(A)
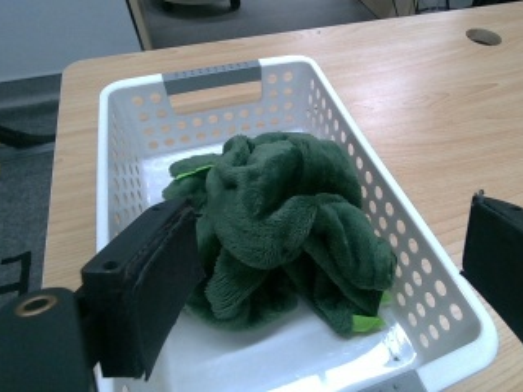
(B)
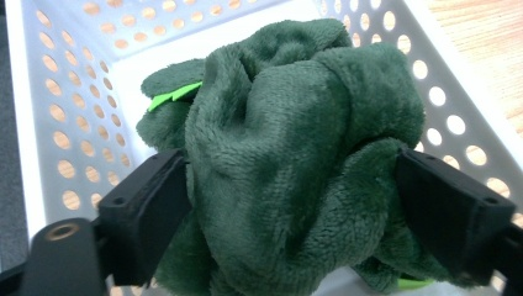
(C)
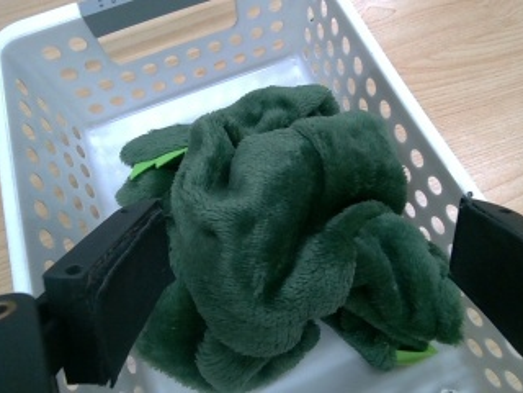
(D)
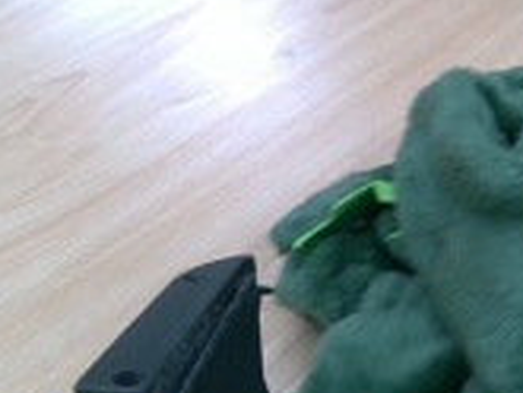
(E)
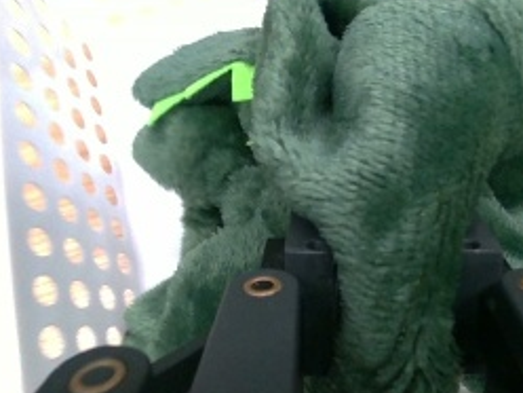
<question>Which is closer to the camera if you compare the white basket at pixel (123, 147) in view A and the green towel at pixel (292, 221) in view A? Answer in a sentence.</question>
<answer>Comparing the white basket at pixel (123, 147) in view A with the green towel at pixel (292, 221) in view A, the nearer to the camera is the green towel.</answer>
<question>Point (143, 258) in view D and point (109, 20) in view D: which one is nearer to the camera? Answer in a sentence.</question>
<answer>Comparing how far point (143, 258) in view D and point (109, 20) in view D are from the camera, the nearer is point (143, 258) in view D.</answer>
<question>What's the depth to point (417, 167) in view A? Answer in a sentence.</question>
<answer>The distance between the camera and point (417, 167) in view A comes out to 0.320 m.</answer>
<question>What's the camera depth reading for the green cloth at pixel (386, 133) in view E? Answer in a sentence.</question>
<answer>The green cloth at pixel (386, 133) in view E lies at roughly 0.068 m from the camera.</answer>
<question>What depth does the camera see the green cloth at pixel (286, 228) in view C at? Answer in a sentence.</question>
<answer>Relative to the camera, the green cloth at pixel (286, 228) in view C sits at a depth of 0.109 m.</answer>
